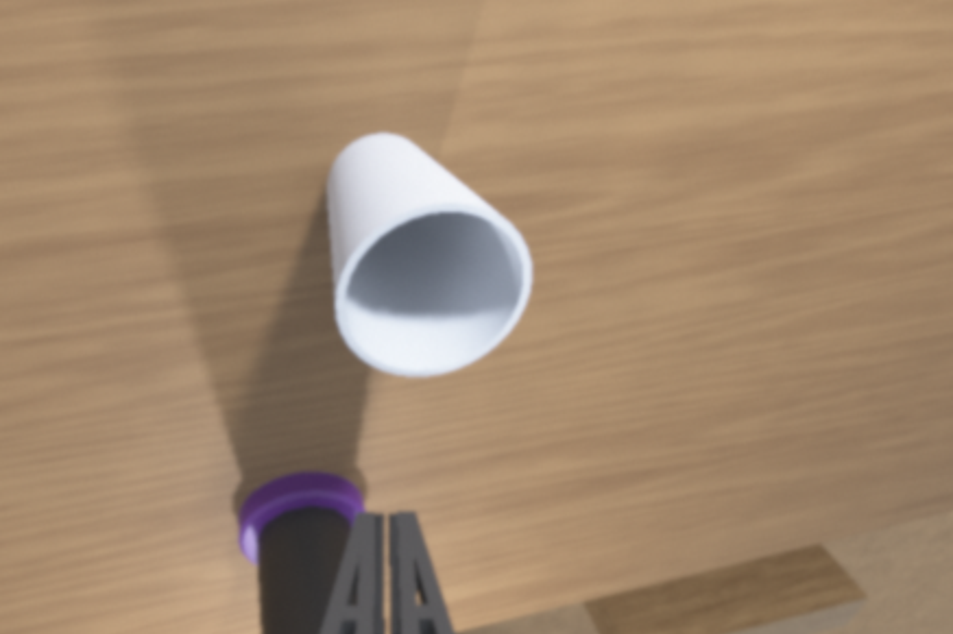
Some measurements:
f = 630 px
**Question:** Should the hand be moved left or right to match up with the cup @ (421, 266)? Reply in plain English.
**Answer:** From what I can see, right.

**Question:** How much left-right adjustment before the fingers are lined up with the surface at (873, 218)? Report lengths in millimetres. A rough figure will do. Reply in plain English.
**Answer:** For the surface at (873, 218): 311mm right.

**Question:** How far forward must the end effector still travel before its fingertips come level with the cup @ (421, 266)? Report lengths in millimetres. A rough figure will do. Reply in plain English.
**Answer:** Approximately 180mm.

**Question:** How far in front of the tool tip does the surface at (873, 218) sit along the approach axis, ignoring sideways offset? Report lengths in millimetres. A rough figure will do. Reply in plain English.
**Answer:** About 284mm, forward only.

